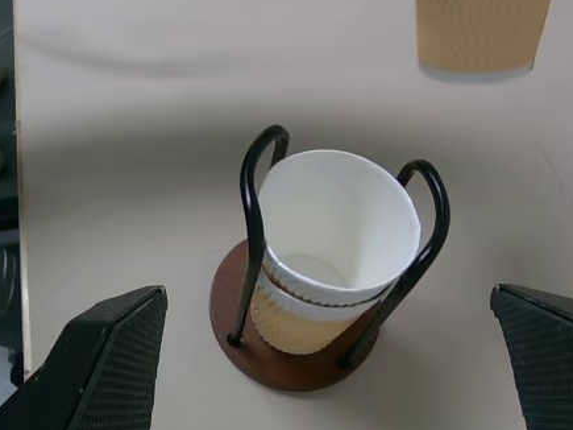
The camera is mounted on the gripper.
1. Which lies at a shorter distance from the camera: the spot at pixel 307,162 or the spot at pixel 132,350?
spot at pixel 132,350
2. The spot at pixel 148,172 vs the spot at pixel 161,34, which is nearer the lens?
spot at pixel 148,172
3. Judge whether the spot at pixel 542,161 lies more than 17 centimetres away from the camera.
Yep.
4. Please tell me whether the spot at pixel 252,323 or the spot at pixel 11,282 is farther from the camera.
spot at pixel 11,282
